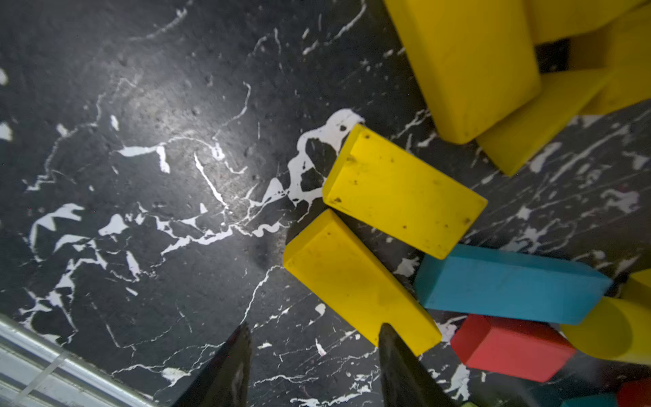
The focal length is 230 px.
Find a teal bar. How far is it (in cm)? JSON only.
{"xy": [511, 281], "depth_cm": 10.8}
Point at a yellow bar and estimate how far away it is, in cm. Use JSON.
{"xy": [352, 278], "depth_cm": 10.3}
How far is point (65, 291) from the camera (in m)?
0.117
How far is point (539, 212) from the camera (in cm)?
11.2
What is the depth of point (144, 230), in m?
0.106
